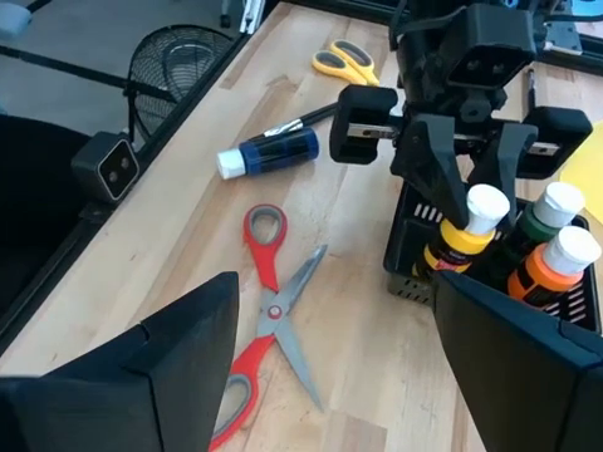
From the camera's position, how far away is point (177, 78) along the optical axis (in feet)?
3.950

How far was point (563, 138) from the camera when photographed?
30.0 centimetres

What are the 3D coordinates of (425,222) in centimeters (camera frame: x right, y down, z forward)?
(11.5, -0.3, 38.0)

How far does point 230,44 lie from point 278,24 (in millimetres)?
88

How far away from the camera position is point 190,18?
7.220 ft

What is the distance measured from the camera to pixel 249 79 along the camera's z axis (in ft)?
1.647

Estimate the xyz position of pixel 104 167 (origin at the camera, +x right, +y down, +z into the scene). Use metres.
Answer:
(-0.162, -0.048, 0.338)

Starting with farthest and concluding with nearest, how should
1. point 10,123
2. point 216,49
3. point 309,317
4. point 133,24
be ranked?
1. point 133,24
2. point 216,49
3. point 10,123
4. point 309,317

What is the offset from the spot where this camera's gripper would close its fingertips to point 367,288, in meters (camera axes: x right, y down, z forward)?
(0.043, 0.034, 0.233)

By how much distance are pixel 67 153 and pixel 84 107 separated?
1.289 m

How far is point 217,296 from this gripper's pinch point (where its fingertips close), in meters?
0.036

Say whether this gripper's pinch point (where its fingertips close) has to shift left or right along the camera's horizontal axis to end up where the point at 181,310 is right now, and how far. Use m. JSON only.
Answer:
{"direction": "left", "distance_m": 0.035}

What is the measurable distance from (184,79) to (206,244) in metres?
0.994

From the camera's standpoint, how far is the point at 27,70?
1.839m

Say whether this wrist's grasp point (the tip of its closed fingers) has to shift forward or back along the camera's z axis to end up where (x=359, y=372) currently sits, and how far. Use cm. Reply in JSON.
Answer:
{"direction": "forward", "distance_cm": 19.1}

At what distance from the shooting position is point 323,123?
1.519 ft

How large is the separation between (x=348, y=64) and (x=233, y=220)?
279mm

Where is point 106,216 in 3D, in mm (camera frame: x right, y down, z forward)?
(-172, -8, 362)

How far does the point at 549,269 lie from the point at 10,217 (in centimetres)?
67.2

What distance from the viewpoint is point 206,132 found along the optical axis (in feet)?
1.444

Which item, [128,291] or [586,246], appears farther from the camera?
[128,291]

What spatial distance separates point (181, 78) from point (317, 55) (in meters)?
0.797

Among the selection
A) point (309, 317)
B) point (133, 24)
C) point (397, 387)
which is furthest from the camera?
point (133, 24)

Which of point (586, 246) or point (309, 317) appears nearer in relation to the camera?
point (586, 246)

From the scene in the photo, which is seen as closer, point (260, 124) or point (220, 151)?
point (220, 151)

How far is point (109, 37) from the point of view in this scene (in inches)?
80.25

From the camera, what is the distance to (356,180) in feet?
1.360
